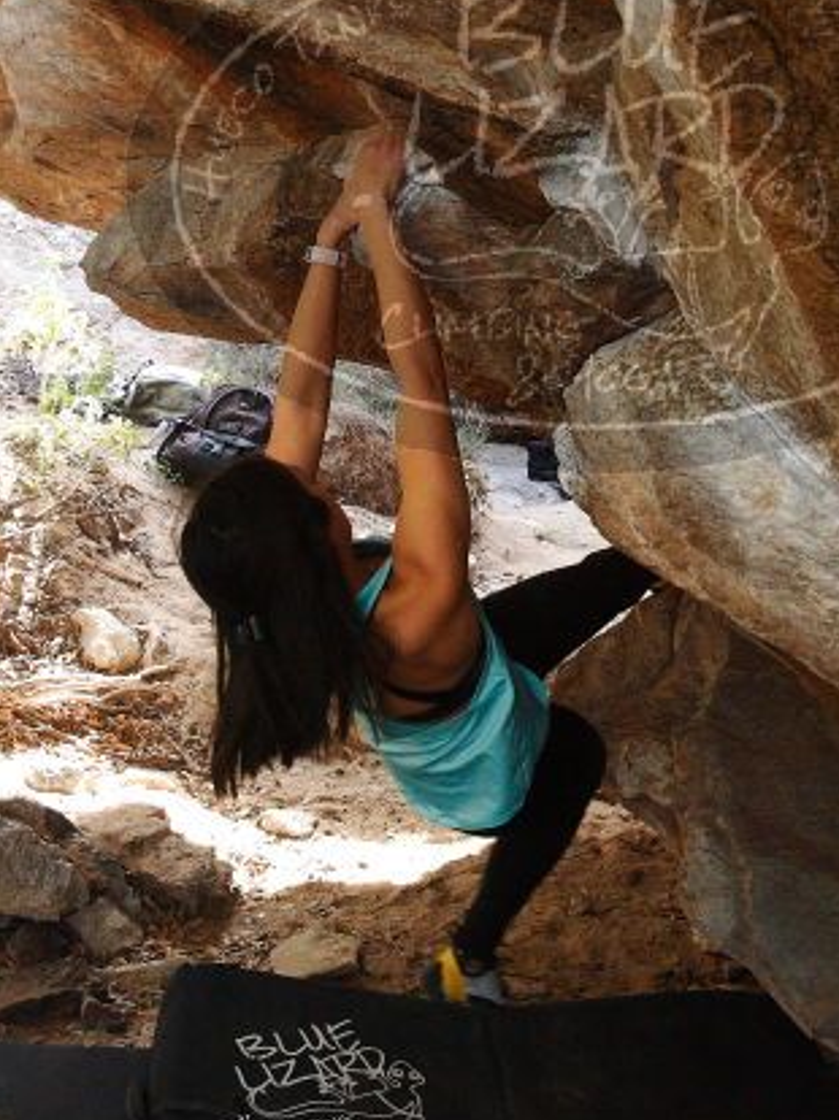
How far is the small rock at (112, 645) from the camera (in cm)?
580.1
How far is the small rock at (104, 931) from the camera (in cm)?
383.8
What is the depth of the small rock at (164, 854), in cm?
418.4
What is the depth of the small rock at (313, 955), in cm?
379.7
